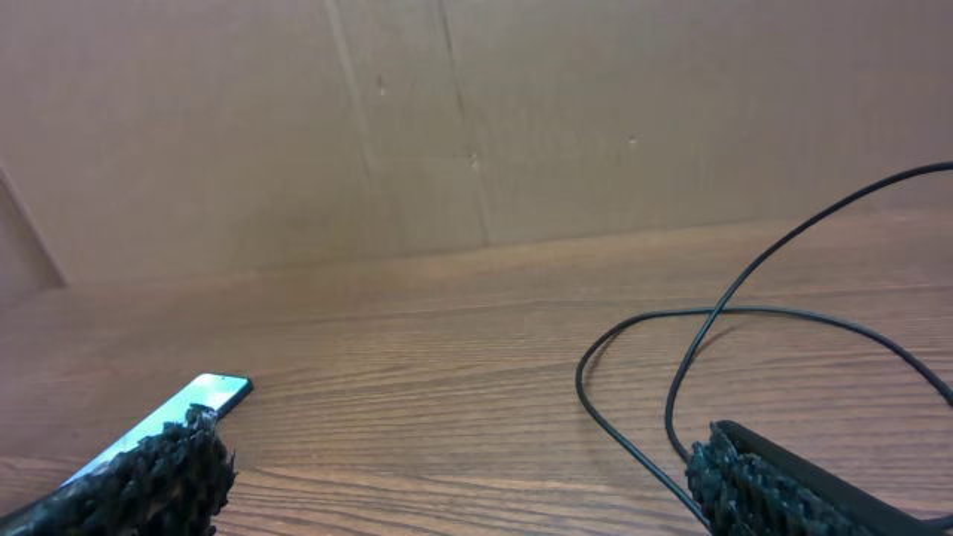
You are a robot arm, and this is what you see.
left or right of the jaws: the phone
left

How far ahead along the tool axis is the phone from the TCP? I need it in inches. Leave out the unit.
11.4

